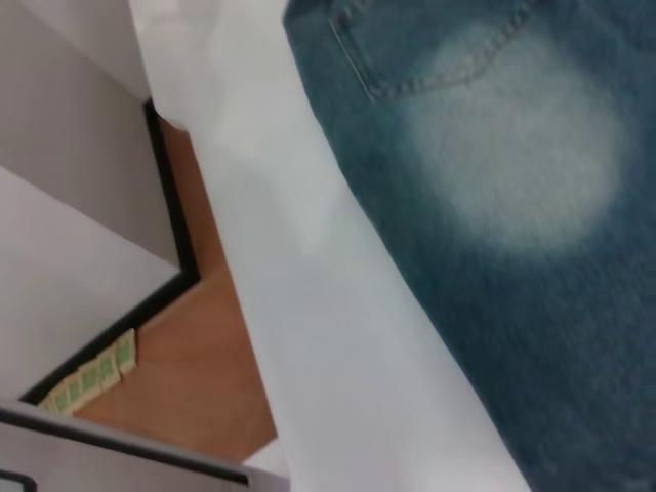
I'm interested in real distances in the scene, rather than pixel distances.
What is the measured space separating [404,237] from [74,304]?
4.426 ft

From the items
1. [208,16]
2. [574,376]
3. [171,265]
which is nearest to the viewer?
[574,376]

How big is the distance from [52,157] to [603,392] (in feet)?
4.370

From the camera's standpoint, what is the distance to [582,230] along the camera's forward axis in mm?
278

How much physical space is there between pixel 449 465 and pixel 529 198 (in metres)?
0.129

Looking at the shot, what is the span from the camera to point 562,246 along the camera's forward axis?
0.279m

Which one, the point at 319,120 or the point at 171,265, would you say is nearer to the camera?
the point at 319,120

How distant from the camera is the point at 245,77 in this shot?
48.0 centimetres

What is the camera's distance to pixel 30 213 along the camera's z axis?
1.267 metres

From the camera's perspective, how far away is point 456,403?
0.889 ft

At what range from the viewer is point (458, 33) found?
37.1 centimetres

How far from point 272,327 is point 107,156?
4.409ft

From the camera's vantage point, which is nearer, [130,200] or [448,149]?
[448,149]

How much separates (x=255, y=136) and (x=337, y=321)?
173 millimetres

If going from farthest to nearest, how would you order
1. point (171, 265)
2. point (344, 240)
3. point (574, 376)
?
point (171, 265), point (344, 240), point (574, 376)

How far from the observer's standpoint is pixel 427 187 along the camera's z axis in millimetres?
334

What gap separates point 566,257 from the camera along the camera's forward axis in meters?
0.276

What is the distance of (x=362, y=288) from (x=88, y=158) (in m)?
1.310

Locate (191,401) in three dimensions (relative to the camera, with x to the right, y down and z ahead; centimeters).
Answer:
(-32.0, 34.2, 138.7)

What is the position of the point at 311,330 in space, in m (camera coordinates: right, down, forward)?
(-0.013, 0.045, 0.333)

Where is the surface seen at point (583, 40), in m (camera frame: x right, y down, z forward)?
(0.128, -0.106, 0.322)

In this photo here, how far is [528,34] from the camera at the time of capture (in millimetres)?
343

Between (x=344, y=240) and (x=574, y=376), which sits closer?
(x=574, y=376)
